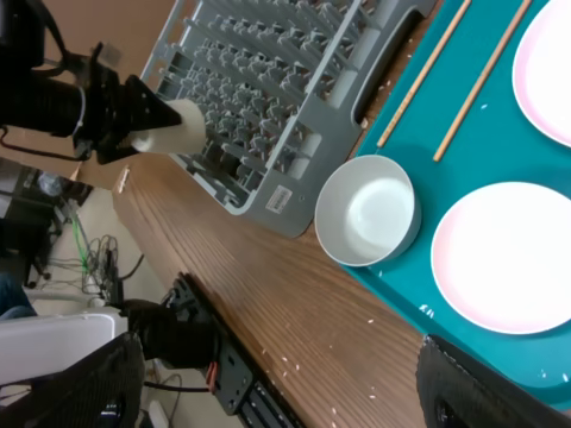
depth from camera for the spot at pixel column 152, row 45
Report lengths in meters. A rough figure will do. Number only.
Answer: 0.84
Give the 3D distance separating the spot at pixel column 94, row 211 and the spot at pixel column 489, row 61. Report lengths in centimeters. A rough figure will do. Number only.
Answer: 307
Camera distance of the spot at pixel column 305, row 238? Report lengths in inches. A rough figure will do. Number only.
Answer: 20
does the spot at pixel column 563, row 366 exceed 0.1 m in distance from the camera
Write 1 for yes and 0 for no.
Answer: 1
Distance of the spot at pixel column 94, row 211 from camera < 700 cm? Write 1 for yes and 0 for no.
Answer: 1
